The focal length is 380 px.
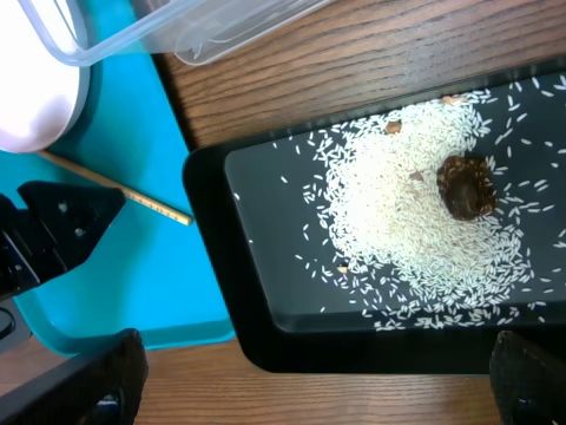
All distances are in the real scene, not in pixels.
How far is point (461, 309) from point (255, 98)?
21.8cm

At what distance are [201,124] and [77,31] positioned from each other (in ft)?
0.361

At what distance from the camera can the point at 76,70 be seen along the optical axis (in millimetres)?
326

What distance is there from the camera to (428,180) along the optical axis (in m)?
0.249

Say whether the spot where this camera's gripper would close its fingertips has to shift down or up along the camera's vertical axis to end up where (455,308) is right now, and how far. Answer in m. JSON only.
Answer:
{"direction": "down", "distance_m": 0.037}

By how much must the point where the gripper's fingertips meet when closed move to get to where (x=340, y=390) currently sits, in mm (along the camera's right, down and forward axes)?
(44, 127, 251)

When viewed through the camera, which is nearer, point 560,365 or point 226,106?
point 560,365

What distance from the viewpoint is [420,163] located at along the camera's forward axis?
0.248m

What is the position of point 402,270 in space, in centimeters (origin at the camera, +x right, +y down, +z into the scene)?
(9.0, 4.4, 27.9)

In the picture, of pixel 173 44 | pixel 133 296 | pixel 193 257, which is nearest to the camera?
pixel 173 44

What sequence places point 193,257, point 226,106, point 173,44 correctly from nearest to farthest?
point 173,44
point 226,106
point 193,257

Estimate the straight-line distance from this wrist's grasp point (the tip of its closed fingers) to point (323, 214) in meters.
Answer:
0.199

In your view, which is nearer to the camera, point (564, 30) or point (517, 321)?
point (564, 30)

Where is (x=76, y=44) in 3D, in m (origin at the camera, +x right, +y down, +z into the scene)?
(-0.108, -0.088, 0.209)

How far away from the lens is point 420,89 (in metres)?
0.239

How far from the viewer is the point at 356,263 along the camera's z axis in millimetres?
292

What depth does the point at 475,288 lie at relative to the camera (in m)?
0.262

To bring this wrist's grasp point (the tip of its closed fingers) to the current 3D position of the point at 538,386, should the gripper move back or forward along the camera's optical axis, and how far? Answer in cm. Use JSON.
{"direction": "back", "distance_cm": 2.4}

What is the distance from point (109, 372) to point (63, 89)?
331 millimetres

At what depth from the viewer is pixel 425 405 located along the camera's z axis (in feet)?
1.033

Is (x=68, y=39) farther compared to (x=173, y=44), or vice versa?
(x=173, y=44)

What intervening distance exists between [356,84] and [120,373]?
0.731 ft

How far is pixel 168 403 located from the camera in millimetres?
445

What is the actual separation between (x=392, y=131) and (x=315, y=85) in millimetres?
62

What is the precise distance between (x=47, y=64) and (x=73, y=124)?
0.170ft

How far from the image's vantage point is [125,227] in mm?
376

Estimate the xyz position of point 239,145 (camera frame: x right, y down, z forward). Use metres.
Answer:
(-0.032, -0.052, 0.300)
